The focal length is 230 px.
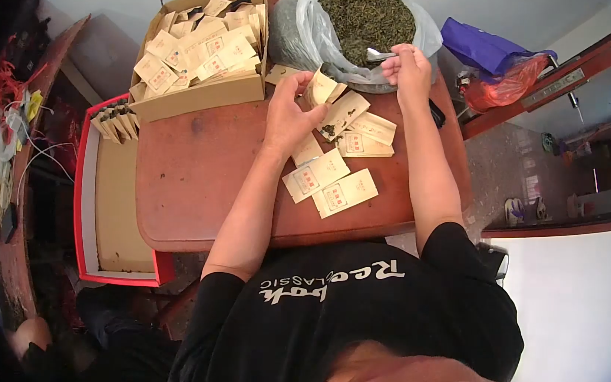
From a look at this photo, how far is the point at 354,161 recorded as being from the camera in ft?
1.361

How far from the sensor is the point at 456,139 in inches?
18.08

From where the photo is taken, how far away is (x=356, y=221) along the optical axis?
40.8 centimetres

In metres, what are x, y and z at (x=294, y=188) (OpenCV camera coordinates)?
(-0.019, -0.005, 0.401)

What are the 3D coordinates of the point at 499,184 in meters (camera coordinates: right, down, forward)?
(1.597, -0.045, 1.377)

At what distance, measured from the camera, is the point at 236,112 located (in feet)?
1.330

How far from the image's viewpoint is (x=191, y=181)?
0.387m

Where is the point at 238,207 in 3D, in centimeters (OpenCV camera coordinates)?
(-10.1, 2.5, 33.2)

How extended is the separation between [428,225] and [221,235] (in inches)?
13.16

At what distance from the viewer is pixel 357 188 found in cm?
39.7

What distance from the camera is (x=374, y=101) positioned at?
449 mm

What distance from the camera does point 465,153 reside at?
18.28 inches

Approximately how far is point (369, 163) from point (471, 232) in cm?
138.8

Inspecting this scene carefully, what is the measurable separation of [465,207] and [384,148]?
0.888ft

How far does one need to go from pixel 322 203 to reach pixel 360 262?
0.147 meters

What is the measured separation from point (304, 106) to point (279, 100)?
0.088 metres

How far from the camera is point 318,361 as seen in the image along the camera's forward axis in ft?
0.518

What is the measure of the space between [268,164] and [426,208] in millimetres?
267
